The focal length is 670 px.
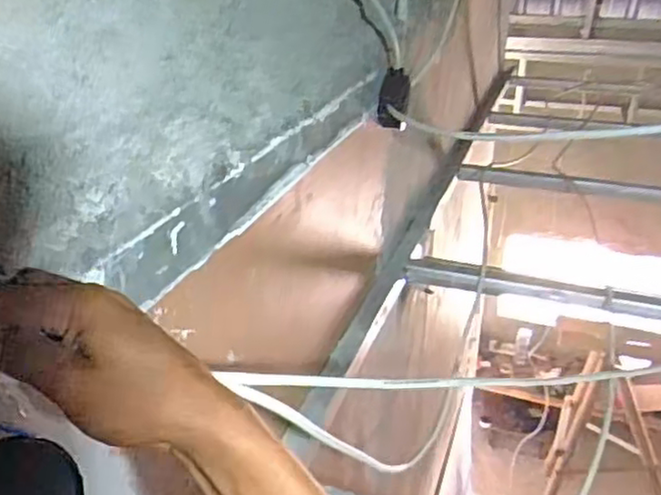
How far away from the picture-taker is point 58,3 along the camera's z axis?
0.420m

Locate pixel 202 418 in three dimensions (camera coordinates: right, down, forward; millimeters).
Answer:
(-62, 83, 323)

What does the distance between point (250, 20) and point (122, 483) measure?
16.87 inches

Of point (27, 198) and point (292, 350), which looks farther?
point (292, 350)

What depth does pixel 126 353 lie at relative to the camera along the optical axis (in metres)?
0.316

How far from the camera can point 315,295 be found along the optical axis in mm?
870

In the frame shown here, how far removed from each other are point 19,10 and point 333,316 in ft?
2.186

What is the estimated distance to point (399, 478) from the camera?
2002 mm

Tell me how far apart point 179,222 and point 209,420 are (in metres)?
0.236

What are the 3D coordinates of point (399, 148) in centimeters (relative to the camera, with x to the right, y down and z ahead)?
(12.1, -17.5, 119.4)

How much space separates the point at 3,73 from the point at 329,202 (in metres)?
0.512

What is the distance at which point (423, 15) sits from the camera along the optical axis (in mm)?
1202

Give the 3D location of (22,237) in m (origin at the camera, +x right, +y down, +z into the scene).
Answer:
(-0.182, -0.006, 0.384)

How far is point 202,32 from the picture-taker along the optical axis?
0.574 metres

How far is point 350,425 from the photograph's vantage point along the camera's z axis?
1.137 meters

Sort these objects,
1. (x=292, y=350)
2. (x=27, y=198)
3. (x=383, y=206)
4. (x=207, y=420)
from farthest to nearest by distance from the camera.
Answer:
(x=383, y=206), (x=292, y=350), (x=27, y=198), (x=207, y=420)

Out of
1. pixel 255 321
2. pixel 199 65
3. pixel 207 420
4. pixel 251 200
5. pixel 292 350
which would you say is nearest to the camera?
pixel 207 420

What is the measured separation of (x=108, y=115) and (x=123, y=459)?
261 millimetres

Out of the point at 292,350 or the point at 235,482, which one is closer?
the point at 235,482

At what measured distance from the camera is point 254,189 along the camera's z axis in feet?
2.136

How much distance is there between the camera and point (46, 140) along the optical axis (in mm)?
414

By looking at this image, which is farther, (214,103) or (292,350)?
(292,350)

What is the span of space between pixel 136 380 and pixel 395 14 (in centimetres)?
92.7
